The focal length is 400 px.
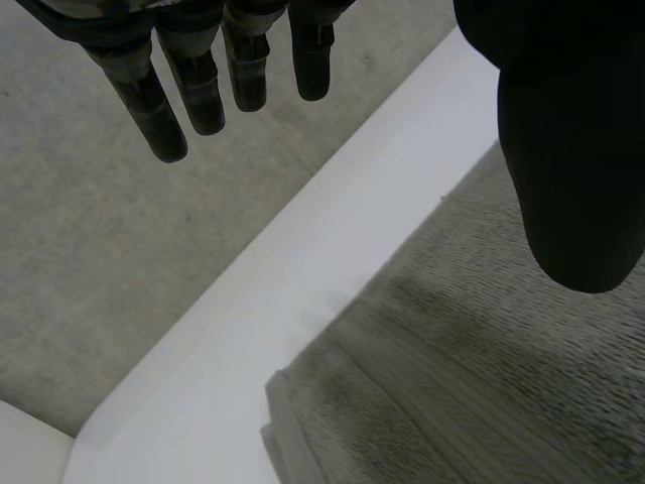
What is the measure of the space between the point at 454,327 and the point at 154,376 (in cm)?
43.6

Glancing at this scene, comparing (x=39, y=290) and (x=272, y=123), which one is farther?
(x=272, y=123)

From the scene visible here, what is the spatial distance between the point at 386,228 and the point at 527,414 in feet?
0.740

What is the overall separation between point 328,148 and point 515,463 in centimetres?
60.8

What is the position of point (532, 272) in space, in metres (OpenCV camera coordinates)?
(0.115, 0.015, 0.217)

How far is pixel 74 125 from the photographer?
0.545 meters

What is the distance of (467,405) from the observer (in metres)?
0.186

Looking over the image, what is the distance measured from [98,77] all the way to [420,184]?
1.559 feet

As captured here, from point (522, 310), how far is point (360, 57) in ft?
2.027

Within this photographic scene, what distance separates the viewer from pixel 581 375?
16.4 centimetres

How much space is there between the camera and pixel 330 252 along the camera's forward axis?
1.351 ft

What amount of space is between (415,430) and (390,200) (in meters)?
0.247

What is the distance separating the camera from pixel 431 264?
0.283m

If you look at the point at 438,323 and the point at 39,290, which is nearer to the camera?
the point at 438,323

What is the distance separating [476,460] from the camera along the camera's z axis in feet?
0.519

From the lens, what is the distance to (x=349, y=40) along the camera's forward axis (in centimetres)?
68.8

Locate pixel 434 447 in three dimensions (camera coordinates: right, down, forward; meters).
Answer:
(0.052, 0.095, 0.184)

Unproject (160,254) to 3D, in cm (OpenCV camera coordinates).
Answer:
(-25.4, 1.4, 61.5)

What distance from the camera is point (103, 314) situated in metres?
0.595

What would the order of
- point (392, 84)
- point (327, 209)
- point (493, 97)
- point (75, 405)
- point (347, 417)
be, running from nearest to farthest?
point (347, 417) → point (493, 97) → point (327, 209) → point (75, 405) → point (392, 84)

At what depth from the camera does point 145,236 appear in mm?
603

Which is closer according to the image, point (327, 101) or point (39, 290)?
point (39, 290)

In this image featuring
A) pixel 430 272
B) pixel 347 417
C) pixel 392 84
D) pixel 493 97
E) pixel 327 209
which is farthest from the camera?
pixel 392 84
